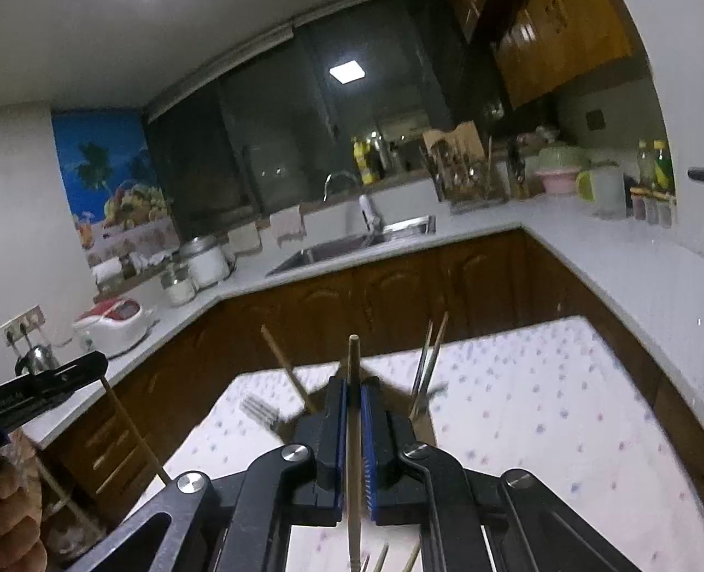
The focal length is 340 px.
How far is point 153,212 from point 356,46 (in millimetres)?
1734

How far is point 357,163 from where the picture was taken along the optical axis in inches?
67.49

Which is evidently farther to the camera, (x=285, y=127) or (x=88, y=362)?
(x=285, y=127)

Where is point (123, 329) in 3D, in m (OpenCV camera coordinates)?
(-0.884, 0.160, 1.081)

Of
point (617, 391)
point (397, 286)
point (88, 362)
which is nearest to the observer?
point (88, 362)

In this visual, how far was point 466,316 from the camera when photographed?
132.7cm

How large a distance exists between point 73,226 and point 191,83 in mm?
1293

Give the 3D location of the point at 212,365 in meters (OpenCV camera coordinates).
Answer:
(-0.649, 0.366, 1.441)

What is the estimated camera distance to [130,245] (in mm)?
1800

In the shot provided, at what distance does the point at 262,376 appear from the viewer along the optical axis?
0.74m

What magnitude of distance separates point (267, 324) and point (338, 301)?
1.257 ft

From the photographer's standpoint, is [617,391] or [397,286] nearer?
[617,391]

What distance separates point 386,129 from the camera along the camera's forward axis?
5.871 ft

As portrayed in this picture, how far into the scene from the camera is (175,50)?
145.9 cm

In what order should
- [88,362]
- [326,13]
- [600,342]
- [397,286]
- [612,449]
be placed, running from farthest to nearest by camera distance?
1. [326,13]
2. [397,286]
3. [600,342]
4. [612,449]
5. [88,362]

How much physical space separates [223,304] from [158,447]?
77.7cm

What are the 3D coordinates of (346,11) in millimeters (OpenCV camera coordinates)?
(-31, -1699, 1566)

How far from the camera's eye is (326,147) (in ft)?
6.27

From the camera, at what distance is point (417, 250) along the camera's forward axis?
128.3 cm

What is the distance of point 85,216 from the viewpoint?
1.49 meters

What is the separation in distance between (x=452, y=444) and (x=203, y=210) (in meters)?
2.33

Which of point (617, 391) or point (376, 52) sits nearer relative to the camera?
point (617, 391)

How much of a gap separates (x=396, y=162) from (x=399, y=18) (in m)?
0.96
